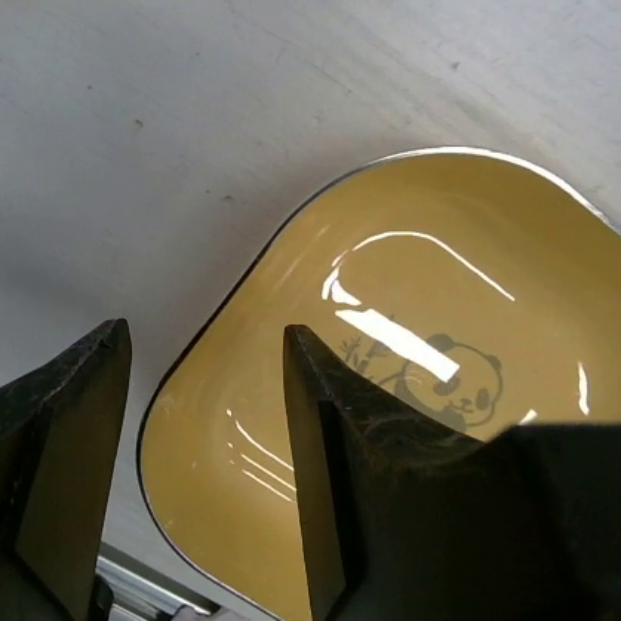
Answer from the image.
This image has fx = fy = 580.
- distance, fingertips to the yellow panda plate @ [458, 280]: 8.1 cm.
